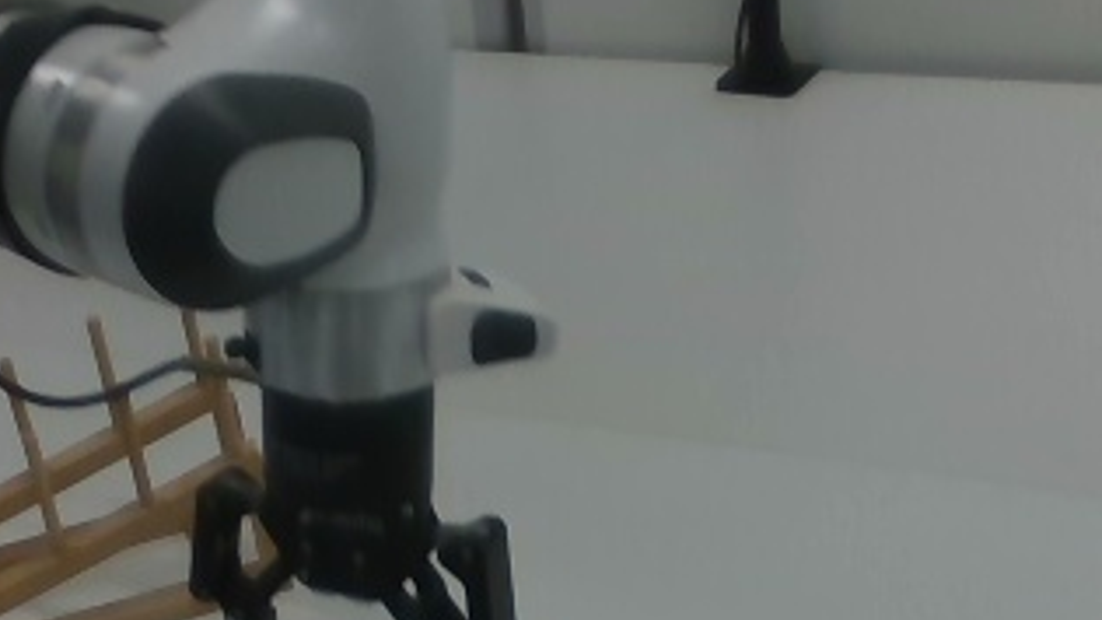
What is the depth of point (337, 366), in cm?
86.1
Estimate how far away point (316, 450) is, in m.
0.886
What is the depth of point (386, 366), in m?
0.865
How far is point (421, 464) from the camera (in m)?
0.908
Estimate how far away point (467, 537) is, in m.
0.905
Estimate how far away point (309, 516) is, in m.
0.933
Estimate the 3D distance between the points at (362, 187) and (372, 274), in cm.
5.1
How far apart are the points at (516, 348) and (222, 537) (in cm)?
16.4
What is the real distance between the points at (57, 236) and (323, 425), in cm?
14.3
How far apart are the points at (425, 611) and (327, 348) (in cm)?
13.6
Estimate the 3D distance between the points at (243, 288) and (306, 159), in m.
0.054
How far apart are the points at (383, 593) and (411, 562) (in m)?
0.019
